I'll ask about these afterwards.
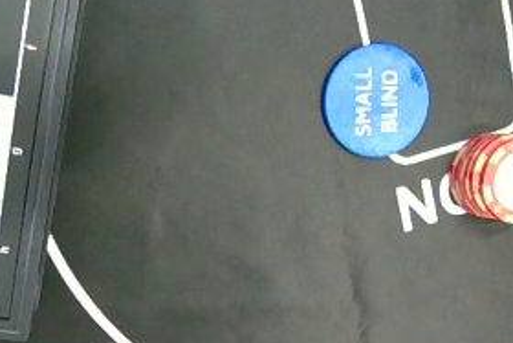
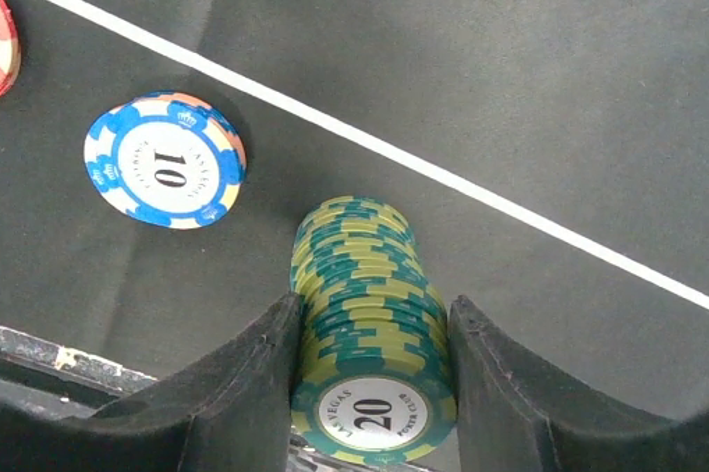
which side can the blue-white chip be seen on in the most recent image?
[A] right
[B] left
[B]
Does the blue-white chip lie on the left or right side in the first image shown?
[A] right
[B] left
[A]
